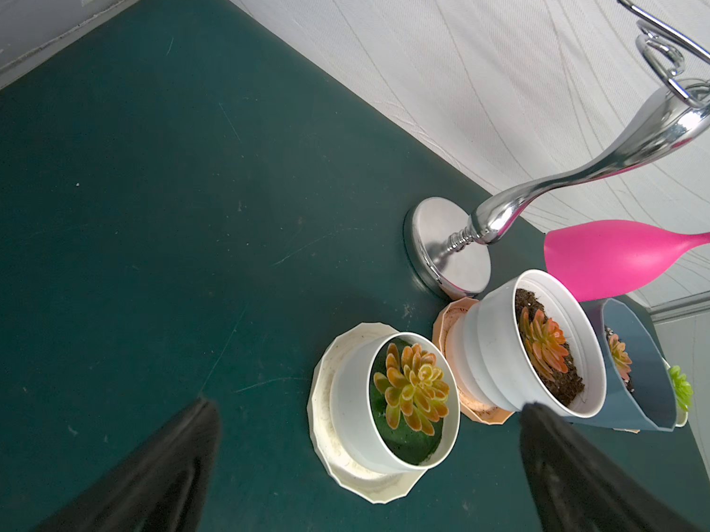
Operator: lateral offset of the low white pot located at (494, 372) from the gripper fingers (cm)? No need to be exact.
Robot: Right 12 cm.
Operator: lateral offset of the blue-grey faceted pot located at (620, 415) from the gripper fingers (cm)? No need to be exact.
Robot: Right 26 cm.
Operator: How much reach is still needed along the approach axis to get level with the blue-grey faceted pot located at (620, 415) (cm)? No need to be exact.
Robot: 16 cm.
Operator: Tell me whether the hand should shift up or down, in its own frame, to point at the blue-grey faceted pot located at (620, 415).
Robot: Down.
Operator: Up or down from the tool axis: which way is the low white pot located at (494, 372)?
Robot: Down.
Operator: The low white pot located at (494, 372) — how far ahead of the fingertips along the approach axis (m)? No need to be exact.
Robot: 0.15 m.
